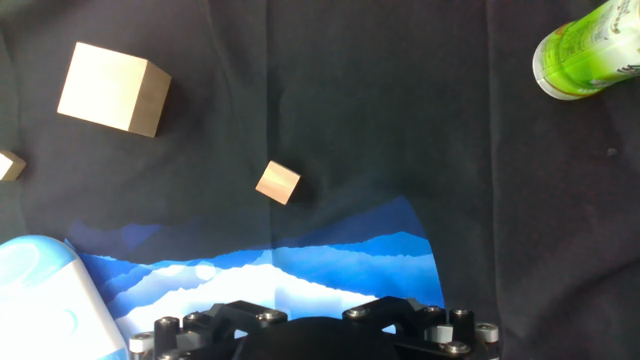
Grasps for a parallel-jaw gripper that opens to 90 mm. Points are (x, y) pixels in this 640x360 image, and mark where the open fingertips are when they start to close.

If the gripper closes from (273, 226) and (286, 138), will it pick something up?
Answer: Yes

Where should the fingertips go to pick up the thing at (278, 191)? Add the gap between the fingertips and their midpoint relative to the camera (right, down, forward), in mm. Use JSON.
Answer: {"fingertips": [[254, 169], [304, 195]], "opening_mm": 53, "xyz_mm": [-41, 6, 420]}

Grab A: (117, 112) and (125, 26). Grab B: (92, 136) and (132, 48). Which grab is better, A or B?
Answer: B

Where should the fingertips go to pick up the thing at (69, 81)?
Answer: [[101, 133], [133, 53]]

